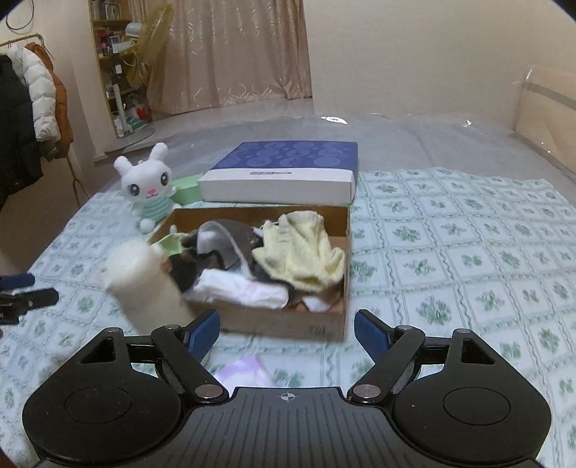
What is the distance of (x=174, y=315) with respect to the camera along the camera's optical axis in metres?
0.25

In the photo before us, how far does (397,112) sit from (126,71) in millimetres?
1760

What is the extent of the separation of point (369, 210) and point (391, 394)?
1.617 ft

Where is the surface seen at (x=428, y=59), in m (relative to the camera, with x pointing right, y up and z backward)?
(0.693, 0.930, -0.939)

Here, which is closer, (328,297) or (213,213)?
(328,297)

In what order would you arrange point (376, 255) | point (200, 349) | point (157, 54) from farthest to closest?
point (157, 54)
point (376, 255)
point (200, 349)

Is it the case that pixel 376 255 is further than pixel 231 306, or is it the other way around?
pixel 376 255

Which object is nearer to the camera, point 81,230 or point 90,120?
point 81,230

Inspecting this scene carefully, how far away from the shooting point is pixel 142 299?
215mm

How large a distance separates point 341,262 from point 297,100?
166.1cm

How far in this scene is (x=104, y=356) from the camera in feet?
0.25

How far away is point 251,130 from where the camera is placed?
1.04m

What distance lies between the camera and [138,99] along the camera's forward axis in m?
1.72

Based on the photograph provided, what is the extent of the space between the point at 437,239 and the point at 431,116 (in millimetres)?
1034

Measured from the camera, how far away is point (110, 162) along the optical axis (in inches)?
56.45

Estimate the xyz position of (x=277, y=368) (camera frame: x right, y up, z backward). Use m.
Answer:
(-0.012, -0.146, -0.304)

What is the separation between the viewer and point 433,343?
8.7 centimetres

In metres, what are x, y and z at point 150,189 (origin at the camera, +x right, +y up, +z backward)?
(-0.298, 0.129, -0.520)

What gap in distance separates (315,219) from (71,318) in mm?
486

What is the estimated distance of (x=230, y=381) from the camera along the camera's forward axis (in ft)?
0.73

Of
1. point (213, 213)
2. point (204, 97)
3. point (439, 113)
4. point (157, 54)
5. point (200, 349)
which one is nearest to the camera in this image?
point (200, 349)

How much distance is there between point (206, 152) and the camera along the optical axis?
2.972 ft

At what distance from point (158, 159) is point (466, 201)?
27.35 inches
